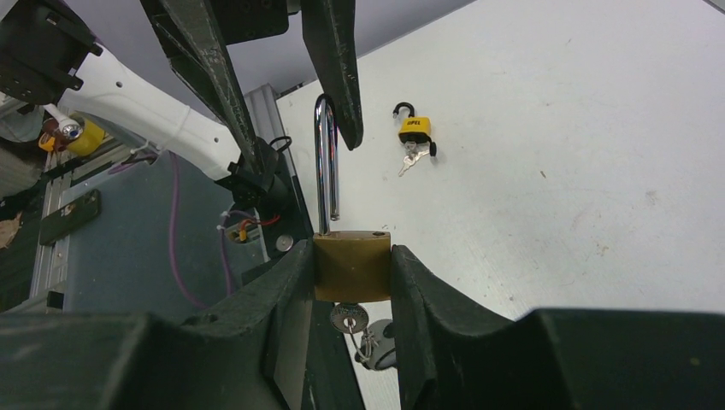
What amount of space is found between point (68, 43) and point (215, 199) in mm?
350

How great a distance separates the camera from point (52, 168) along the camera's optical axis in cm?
88.7

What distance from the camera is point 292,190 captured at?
0.635 m

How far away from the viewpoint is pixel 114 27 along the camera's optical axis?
0.595 metres

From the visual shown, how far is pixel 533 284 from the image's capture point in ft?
1.532

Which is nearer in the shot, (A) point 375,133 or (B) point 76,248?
(A) point 375,133

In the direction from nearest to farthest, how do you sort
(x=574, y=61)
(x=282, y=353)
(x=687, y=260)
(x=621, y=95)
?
(x=282, y=353), (x=687, y=260), (x=621, y=95), (x=574, y=61)

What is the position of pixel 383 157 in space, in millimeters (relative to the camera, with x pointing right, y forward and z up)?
(40, 621, 78)

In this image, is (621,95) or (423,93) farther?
(423,93)

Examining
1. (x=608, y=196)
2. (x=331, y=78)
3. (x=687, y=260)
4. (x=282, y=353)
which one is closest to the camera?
(x=282, y=353)

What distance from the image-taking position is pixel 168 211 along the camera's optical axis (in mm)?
713

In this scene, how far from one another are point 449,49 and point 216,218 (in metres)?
0.526

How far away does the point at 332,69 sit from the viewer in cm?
15.2

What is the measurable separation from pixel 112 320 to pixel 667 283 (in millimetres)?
551

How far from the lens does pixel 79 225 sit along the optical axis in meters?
0.763

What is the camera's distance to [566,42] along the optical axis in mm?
611

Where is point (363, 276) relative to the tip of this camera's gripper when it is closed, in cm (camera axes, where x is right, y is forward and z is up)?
(0.5, -0.8, -0.9)

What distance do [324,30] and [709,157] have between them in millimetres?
564

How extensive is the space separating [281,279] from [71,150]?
1.015m

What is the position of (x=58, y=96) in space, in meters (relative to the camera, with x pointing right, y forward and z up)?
(-0.313, 0.381, 0.113)

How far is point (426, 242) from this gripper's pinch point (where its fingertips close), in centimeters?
39.9

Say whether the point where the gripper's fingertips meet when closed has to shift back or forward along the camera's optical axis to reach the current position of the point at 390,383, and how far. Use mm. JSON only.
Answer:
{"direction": "forward", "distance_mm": 318}

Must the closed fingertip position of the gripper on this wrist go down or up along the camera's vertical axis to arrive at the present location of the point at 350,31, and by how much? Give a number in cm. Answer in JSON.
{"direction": "up", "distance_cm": 8.6}

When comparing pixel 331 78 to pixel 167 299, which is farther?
pixel 167 299

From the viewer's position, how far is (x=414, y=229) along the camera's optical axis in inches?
21.60

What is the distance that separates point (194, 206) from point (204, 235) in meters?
0.073

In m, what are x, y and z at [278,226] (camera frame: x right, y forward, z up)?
(-0.135, 0.615, -0.037)
